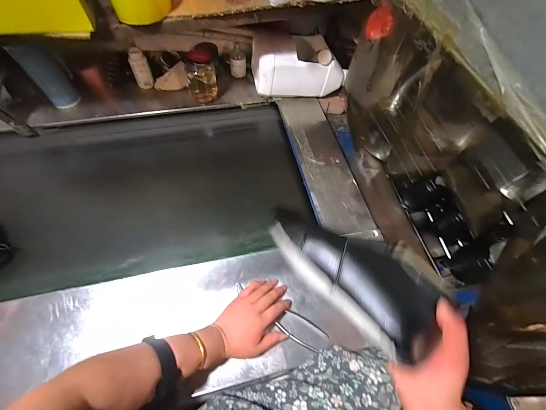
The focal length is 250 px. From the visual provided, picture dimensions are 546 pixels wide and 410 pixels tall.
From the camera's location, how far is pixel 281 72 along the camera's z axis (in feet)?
2.377

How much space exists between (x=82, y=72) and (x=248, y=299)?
2.718 ft

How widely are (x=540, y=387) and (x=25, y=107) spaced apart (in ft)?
4.950

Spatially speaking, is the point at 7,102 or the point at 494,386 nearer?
the point at 494,386

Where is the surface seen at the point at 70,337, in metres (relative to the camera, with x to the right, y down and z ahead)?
(-0.373, 0.243, 0.461)

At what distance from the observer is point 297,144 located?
2.355ft

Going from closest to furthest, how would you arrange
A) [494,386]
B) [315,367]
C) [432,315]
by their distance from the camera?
[432,315] < [315,367] < [494,386]

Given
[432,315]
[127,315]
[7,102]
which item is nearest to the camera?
[432,315]

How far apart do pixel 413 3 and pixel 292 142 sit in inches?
15.25

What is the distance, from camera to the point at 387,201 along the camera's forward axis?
72.6 centimetres

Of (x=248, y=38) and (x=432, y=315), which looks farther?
(x=248, y=38)

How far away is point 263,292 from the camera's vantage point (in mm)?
482

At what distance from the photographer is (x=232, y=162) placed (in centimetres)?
71.3

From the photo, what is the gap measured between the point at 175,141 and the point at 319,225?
0.534m

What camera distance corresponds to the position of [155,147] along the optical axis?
30.52 inches

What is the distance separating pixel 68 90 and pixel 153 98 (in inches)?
8.81

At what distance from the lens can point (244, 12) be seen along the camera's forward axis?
1.757 feet

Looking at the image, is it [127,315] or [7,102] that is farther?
[7,102]

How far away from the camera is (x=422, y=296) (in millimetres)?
314

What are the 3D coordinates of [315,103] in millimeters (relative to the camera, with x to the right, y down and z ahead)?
(136, -324, 803)

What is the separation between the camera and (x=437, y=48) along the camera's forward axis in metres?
0.483

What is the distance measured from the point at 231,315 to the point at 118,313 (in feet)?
0.802

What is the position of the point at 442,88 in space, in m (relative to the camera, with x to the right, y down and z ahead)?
(0.334, -0.229, 0.493)
